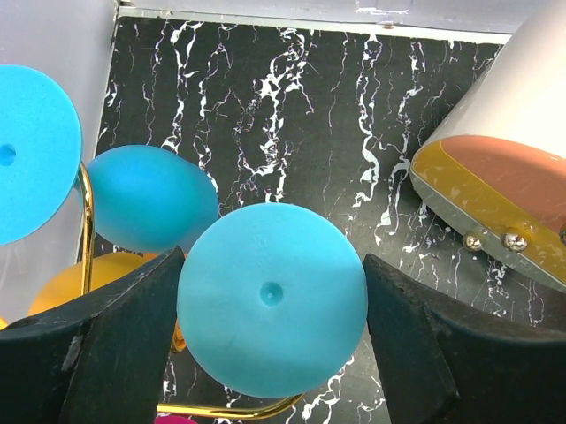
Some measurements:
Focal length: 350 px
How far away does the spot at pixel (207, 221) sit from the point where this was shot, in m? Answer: 0.275 m
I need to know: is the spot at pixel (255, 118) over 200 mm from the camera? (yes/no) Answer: Yes
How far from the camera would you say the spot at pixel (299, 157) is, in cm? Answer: 47.1 cm
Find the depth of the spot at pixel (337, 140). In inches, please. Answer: 18.4 in
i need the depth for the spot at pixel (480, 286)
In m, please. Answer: 0.435 m
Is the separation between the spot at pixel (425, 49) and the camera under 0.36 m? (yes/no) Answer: No
